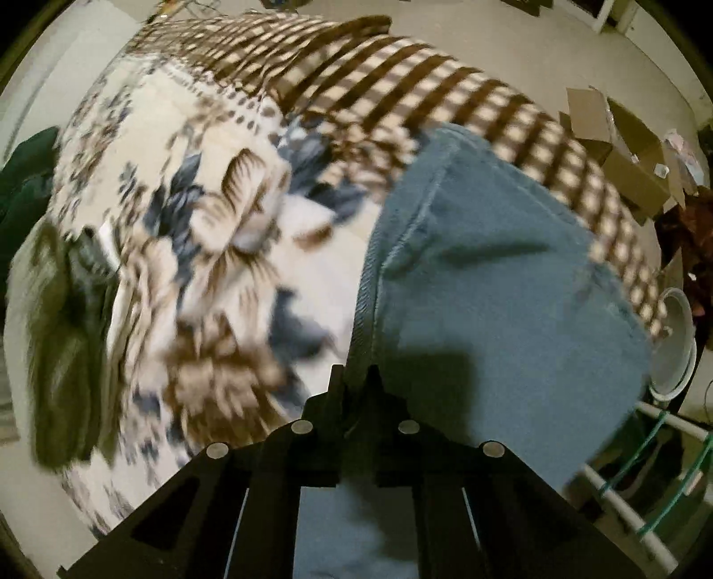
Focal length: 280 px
ok so pixel column 538, row 238 and pixel column 386, row 482, which one is further away from the camera in this shot
Pixel column 538, row 238.
What is the direct line distance between pixel column 455, row 512 and pixel column 386, row 482 in inches?
About 1.0 inches.
In this picture, how far from the camera is pixel column 431, row 494 in inches?
About 2.1 inches.
